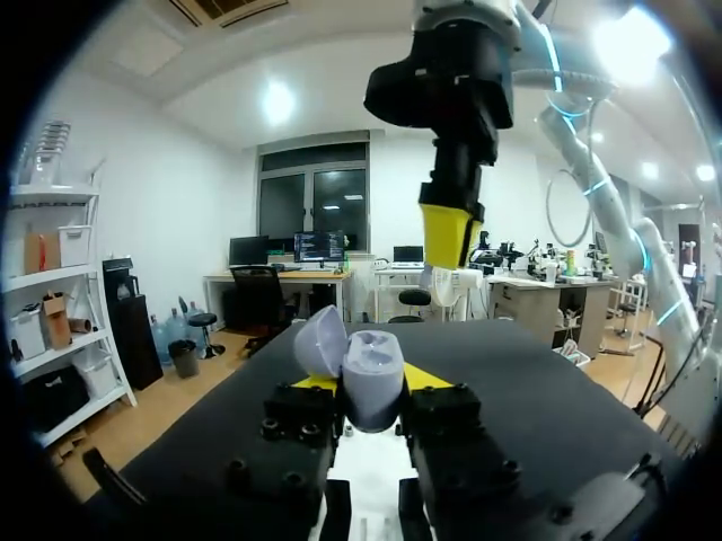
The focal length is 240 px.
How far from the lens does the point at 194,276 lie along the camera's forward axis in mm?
2082

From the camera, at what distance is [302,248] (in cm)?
252.9

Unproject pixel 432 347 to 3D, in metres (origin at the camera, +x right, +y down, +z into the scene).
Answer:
(0.138, 0.163, 0.509)

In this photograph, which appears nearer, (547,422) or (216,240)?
(547,422)

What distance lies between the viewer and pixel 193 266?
6.787ft

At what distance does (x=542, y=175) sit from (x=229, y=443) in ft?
11.64

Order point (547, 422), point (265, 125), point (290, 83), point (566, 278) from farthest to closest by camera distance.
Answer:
point (265, 125), point (290, 83), point (566, 278), point (547, 422)

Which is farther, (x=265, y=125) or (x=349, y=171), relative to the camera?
(x=349, y=171)

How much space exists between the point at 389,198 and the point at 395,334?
2474 millimetres

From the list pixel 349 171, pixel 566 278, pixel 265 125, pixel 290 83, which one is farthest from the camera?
pixel 349 171

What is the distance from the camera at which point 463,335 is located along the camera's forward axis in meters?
0.57

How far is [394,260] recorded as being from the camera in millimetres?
2582

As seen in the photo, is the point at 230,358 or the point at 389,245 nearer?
the point at 230,358

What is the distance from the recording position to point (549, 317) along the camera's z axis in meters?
1.24

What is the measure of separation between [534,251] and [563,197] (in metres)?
1.20

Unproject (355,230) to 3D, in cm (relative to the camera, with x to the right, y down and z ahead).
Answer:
(-20.1, -57.8, 300.0)

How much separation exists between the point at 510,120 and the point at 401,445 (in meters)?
0.32

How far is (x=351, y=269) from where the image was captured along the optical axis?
2712mm

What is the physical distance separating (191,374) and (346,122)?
10.179 feet

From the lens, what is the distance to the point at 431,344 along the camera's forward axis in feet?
1.74

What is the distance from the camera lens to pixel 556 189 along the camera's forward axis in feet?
7.57

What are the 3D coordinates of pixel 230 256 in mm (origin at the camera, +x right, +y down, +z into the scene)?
(-1736, -237, 2555)

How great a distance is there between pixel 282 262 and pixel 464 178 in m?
2.94
